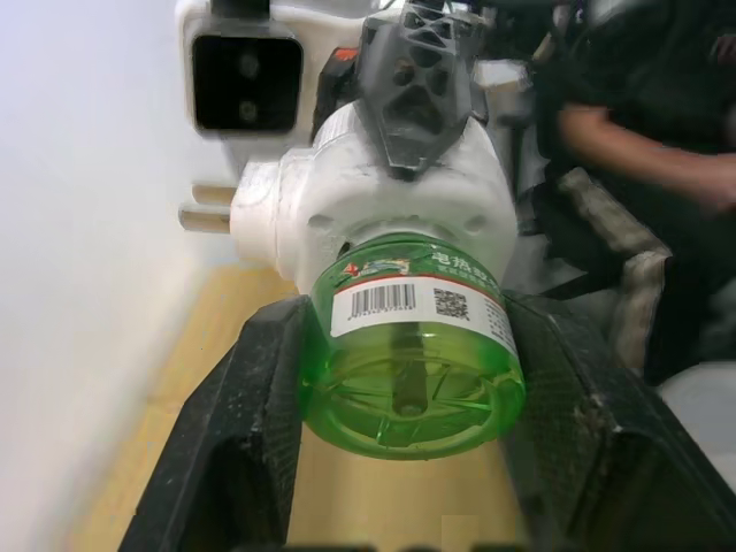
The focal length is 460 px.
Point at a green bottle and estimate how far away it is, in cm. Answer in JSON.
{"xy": [412, 376], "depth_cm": 7.8}
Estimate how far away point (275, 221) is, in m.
0.12
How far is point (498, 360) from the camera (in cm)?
7.7
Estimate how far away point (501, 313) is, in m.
0.09
